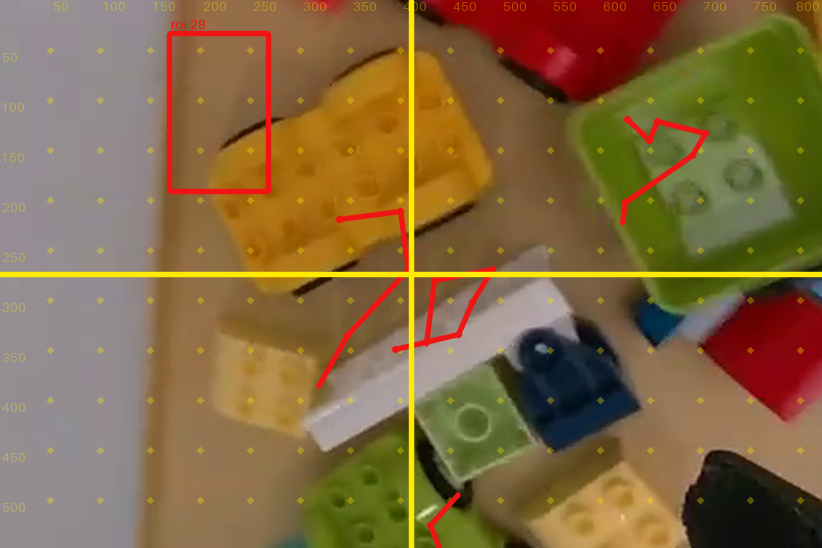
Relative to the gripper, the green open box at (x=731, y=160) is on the right.
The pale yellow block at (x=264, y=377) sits 19.5 cm from the gripper's fingertips.
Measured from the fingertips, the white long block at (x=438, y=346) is 15.1 cm away.
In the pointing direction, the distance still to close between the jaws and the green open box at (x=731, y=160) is 13.9 cm.
